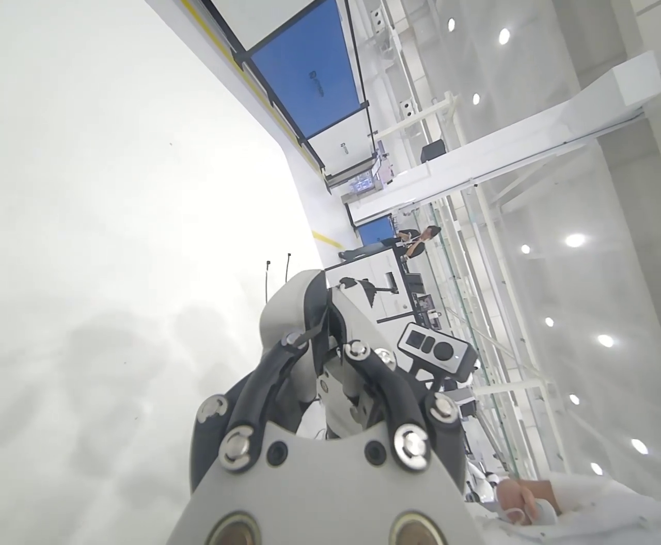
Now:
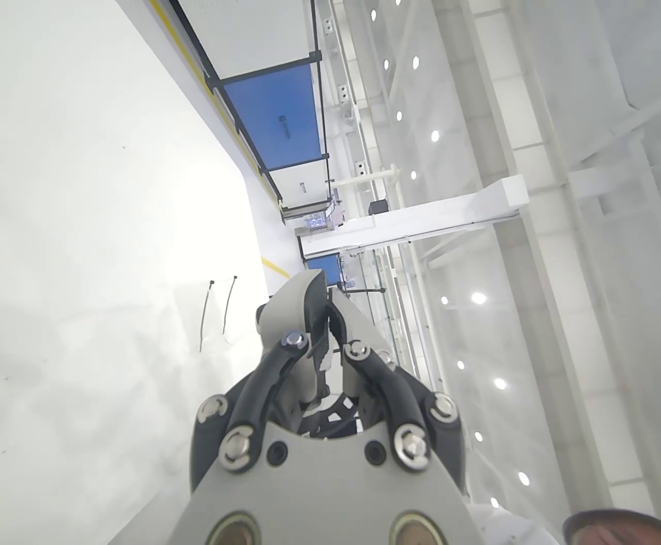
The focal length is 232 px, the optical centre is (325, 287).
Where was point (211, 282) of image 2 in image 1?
[268, 262]
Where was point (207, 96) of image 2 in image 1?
[238, 74]
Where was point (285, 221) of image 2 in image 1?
[330, 189]
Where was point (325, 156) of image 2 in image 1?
[364, 104]
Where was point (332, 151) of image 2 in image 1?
[372, 96]
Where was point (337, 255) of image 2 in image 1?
[390, 216]
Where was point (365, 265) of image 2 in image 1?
[422, 222]
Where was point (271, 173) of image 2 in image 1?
[310, 141]
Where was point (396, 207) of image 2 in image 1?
[455, 145]
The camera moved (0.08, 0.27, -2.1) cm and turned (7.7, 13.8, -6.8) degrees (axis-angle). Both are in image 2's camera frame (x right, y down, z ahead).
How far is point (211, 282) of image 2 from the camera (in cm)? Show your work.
In image 1: (268, 262)
Lens distortion: small
With the camera's turn undone = (268, 262) rotated by (-7.7, -13.8, 6.8) degrees = (206, 282)
Shift in x = 206 - 211 = -5 px, too small to triangulate
Depth by eye: about 39.8 cm
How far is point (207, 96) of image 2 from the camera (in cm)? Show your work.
In image 1: (238, 74)
Lens distortion: small
With the camera's turn undone = (238, 74) rotated by (-7.7, -13.8, 6.8) degrees = (207, 95)
Shift in y = 95 - 96 = -1 px, too small to triangulate
Depth by eye: about 226.7 cm
